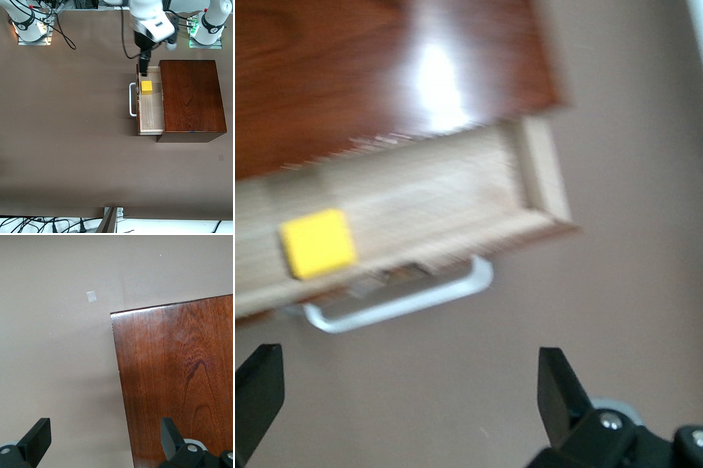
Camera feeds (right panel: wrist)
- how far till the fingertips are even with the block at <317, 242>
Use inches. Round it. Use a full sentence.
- The forward distance from the fingertips along the gripper's axis to the block at <317, 242> is 9 inches.
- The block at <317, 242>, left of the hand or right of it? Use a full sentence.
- The lateral correction needed for the block at <317, 242> is to the left.
